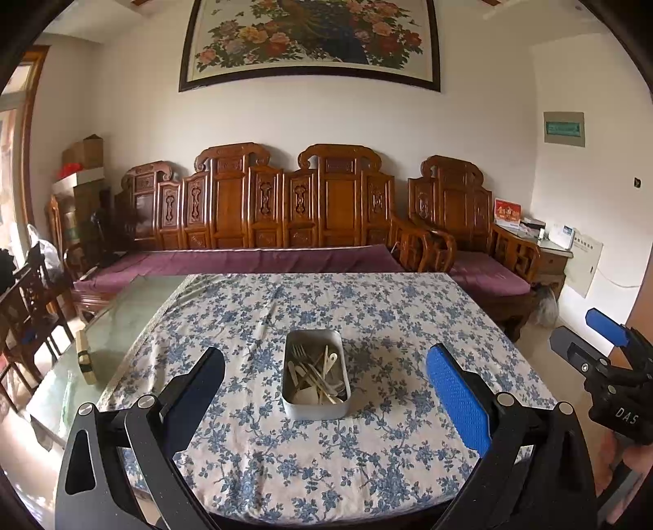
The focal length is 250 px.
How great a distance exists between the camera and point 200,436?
1.125 ft

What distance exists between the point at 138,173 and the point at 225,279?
1351 mm

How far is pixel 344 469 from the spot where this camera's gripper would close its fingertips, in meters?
0.330

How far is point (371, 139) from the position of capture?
142.3 cm

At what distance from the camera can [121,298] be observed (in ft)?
2.374

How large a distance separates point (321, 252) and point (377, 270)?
36.1cm

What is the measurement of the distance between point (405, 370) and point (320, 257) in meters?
0.957

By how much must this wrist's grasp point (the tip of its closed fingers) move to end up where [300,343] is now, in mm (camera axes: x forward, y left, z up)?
(440, 59, -118)

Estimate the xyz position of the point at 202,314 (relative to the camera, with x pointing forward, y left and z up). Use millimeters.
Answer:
(682, 371, -112)

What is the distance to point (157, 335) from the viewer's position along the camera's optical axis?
57.2cm

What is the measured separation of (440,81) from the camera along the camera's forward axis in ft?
3.995

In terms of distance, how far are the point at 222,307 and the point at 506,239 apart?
1.719 m

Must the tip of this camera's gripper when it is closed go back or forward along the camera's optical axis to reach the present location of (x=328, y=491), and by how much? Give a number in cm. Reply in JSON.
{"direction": "forward", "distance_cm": 14.7}

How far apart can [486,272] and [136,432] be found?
1.509 meters

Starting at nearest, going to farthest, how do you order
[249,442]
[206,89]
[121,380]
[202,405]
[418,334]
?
1. [202,405]
2. [249,442]
3. [121,380]
4. [418,334]
5. [206,89]

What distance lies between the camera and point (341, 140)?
4.665 ft

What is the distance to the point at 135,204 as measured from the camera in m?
1.417

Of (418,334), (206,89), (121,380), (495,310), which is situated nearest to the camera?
(121,380)

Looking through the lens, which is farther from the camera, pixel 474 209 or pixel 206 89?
pixel 474 209

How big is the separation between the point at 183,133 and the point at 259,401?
5.711 feet

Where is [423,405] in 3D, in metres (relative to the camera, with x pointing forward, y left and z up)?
(0.427, -0.195, -0.255)

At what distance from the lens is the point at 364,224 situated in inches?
60.58

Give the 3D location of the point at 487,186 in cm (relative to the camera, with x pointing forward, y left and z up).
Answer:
(152.6, -122.5, 69.0)

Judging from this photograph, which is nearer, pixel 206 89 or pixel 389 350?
pixel 389 350

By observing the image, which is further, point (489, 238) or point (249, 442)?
point (489, 238)

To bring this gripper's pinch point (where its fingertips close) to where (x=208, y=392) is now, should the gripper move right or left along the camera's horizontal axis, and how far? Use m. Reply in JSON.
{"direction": "left", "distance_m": 0.051}

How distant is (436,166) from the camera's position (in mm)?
1461
